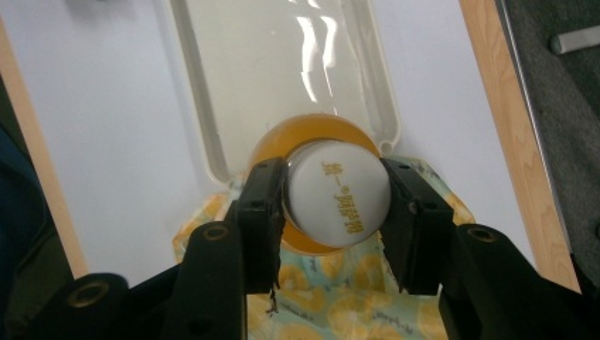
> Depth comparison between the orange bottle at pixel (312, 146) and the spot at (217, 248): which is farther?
the orange bottle at pixel (312, 146)
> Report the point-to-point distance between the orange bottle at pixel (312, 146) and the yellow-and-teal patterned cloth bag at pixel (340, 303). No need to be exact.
approx. 24 cm
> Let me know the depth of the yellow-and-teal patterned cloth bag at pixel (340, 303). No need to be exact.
approx. 29 cm
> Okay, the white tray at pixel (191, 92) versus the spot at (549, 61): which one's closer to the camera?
the white tray at pixel (191, 92)
